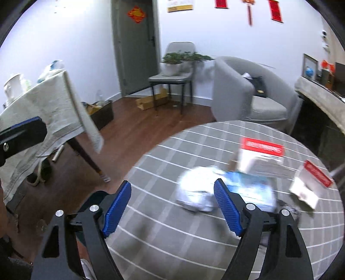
A straight line from the crumpled wrapper at column 195, row 191 to the spot at column 151, row 173 would be 0.088 metres long.
Between the spot at column 274, row 78 and the crumpled wrapper at column 195, row 191, the object deeper in the scene is the spot at column 274, row 78.
The estimated depth of the tabletop at column 163, row 217 from the camera is 0.148 metres.
The depth gap between the spot at column 209, row 241 and the farther spot at column 147, row 208 is 0.039 metres.
The camera sees the spot at column 151, row 173 at a depth of 0.204 metres.
Of the spot at column 138, row 44 and the spot at column 225, row 165, the one sitting further away is the spot at column 138, row 44.
